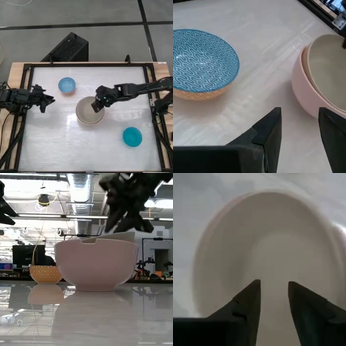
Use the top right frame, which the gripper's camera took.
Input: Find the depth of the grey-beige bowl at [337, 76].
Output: Approximately 0.347 m
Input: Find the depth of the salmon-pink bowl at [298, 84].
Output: Approximately 0.279 m
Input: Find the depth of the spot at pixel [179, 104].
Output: Approximately 0.259 m
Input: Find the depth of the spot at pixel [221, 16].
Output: Approximately 0.413 m
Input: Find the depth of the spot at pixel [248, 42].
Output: Approximately 0.395 m
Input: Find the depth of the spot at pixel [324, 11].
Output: Approximately 0.682 m
